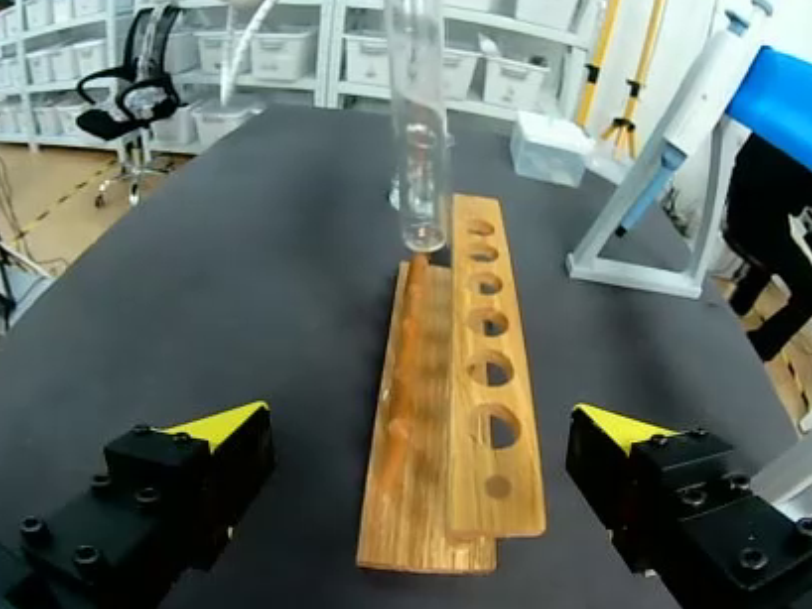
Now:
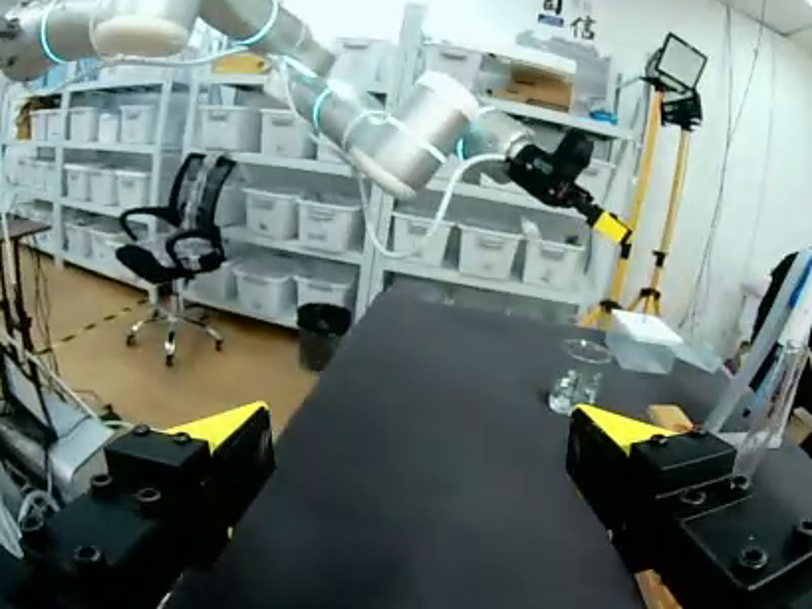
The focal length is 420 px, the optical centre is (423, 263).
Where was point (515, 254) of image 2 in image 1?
[473, 73]
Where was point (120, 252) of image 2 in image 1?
[79, 120]
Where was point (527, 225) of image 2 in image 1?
[485, 42]
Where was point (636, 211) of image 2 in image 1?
[605, 35]
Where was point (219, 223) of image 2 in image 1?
[171, 69]
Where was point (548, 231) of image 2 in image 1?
[511, 50]
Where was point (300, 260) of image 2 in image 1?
[257, 94]
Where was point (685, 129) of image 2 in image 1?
out of view
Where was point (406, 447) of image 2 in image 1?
[201, 239]
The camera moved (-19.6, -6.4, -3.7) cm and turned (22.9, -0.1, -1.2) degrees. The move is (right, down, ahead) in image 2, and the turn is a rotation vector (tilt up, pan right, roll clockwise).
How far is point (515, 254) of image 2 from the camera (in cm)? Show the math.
In image 1: (473, 73)
Lens distortion: too large to triangulate
Depth ~ 199.1 cm
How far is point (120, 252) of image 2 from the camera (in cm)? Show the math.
In image 1: (79, 120)
Lens distortion: too large to triangulate
Depth ~ 164.4 cm
